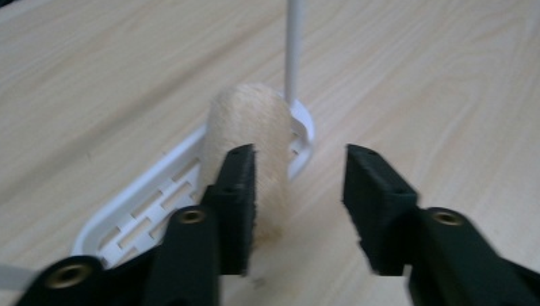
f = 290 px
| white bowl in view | No. |
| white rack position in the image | (142, 206) |
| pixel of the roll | (249, 132) |
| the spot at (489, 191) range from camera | 18.8 centimeters. |
